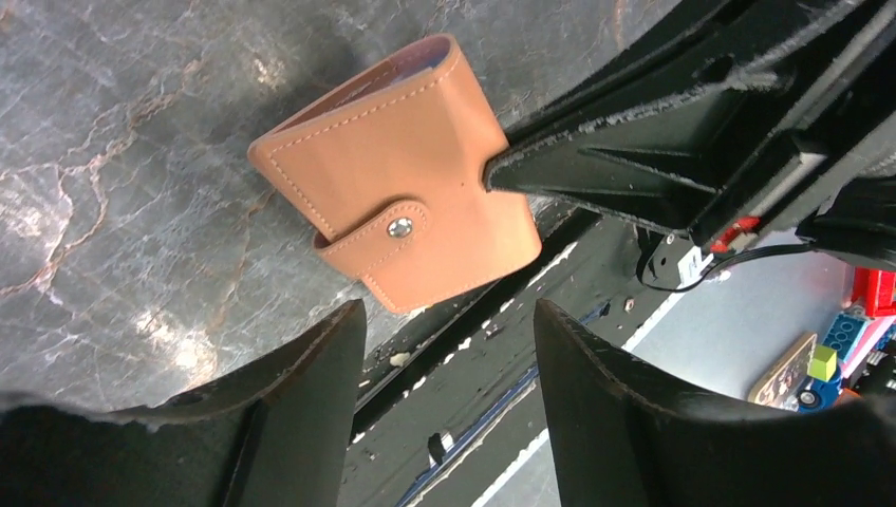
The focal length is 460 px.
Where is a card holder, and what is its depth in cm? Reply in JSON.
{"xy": [374, 158], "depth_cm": 14.6}
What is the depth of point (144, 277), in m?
0.161
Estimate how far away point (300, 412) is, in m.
0.087
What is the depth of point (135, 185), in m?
0.151
